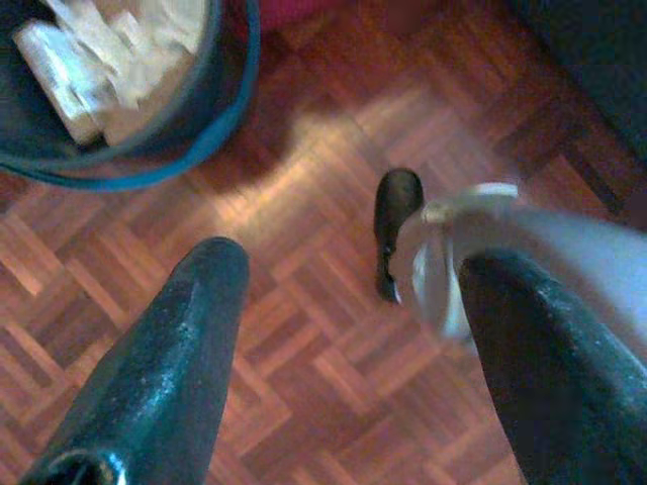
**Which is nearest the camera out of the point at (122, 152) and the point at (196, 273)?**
point at (196, 273)

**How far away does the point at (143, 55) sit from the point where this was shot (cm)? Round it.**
46

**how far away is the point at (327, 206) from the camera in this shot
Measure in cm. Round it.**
63

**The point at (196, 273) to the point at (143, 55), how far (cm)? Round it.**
47

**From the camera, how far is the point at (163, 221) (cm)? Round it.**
64

